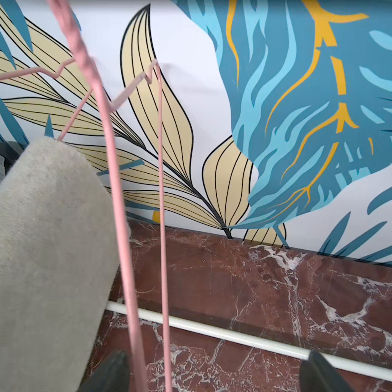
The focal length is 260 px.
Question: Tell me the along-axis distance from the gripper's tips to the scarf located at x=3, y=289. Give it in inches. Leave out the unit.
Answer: 4.0

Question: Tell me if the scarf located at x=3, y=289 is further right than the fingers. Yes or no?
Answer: no

